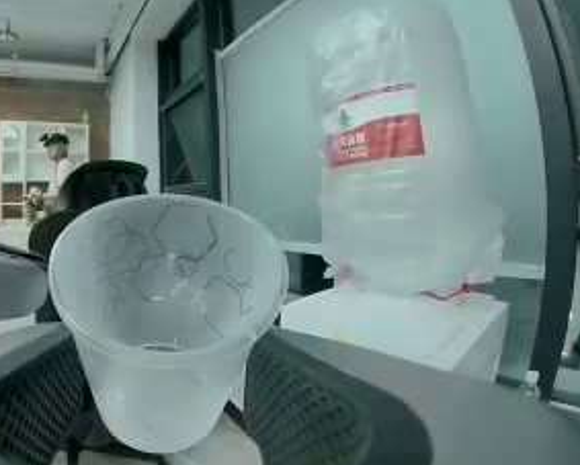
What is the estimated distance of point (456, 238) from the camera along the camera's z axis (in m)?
0.450

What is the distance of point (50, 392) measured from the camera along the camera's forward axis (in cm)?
7.2

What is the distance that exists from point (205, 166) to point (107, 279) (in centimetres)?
209.5

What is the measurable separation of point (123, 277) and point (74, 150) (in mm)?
3676

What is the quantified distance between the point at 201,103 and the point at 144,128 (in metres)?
0.786

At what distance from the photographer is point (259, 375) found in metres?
0.106

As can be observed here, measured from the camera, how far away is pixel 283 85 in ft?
4.979

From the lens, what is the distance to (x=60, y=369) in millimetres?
79

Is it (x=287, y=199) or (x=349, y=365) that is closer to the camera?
(x=349, y=365)

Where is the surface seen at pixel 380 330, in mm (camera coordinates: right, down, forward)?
(127, 134, 448)

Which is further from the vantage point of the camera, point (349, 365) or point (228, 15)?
point (228, 15)

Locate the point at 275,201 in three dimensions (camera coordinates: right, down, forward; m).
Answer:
(-0.072, -0.161, 1.676)

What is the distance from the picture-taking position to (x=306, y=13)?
1.323 metres

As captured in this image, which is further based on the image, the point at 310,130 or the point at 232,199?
the point at 232,199

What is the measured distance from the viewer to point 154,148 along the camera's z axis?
2.627 meters

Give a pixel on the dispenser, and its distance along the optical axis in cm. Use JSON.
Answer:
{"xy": [412, 318], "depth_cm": 46.2}

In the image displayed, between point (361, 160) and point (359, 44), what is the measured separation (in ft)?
0.573

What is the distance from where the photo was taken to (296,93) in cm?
145.7
